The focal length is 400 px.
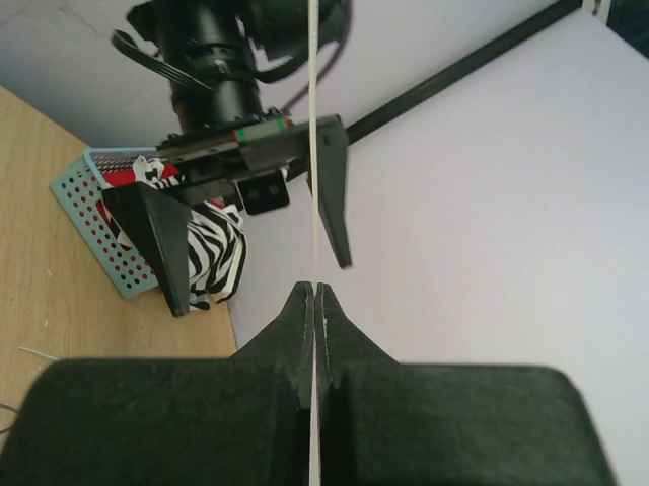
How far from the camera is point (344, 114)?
908 millimetres

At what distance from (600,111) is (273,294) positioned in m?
0.725

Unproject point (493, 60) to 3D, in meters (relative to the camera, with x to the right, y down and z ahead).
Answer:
(0.368, -0.410, 0.872)

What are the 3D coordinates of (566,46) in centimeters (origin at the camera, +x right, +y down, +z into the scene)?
(49.3, -41.1, 80.9)

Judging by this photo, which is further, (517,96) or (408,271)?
(517,96)

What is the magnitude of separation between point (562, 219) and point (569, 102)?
0.823 ft

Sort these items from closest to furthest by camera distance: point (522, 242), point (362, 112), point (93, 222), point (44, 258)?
1. point (44, 258)
2. point (93, 222)
3. point (522, 242)
4. point (362, 112)

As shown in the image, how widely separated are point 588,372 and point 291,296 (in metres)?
0.627

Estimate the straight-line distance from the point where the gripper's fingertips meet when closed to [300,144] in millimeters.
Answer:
127

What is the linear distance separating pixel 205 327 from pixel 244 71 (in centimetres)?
56.1

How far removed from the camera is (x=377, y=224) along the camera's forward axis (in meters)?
0.824

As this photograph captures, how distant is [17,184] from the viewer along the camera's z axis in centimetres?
50.2

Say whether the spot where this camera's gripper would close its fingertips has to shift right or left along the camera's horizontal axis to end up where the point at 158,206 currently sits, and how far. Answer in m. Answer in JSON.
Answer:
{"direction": "left", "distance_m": 0.095}

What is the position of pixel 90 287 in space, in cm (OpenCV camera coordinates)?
(-31.7, 5.6, 53.0)

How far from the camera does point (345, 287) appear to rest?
0.796 metres

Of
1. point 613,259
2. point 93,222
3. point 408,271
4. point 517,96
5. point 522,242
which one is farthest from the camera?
point 517,96

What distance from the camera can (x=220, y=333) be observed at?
767 millimetres

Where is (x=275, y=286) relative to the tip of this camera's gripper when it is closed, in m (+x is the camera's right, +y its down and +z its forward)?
(-0.105, 0.070, 0.714)

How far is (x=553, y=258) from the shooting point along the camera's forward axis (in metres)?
0.662

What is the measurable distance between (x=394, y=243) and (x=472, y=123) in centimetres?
30.7

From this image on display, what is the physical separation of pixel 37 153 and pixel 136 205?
0.465 metres

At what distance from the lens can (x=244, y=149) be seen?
234 mm

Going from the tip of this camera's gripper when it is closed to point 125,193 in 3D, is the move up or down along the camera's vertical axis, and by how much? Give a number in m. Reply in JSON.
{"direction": "up", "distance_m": 0.047}

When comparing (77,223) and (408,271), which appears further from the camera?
(408,271)

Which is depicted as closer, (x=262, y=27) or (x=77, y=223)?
(x=262, y=27)

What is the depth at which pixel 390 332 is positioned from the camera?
0.724 m

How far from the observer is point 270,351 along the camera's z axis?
8.3cm
